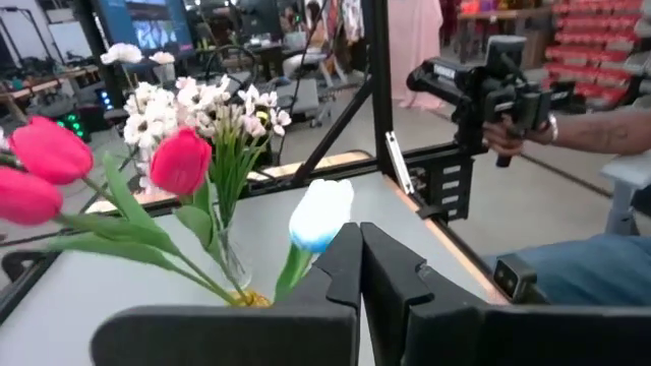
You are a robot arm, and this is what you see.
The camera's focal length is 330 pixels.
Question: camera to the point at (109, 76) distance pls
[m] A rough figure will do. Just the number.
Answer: 1.20

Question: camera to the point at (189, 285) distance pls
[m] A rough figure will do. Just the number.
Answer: 0.53

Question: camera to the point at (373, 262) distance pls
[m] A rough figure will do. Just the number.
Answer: 0.08

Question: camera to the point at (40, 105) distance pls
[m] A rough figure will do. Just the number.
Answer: 3.98

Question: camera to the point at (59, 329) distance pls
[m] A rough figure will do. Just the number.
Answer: 0.48

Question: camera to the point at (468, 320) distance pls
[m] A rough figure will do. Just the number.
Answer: 0.04

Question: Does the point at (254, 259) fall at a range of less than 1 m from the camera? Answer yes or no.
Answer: Yes

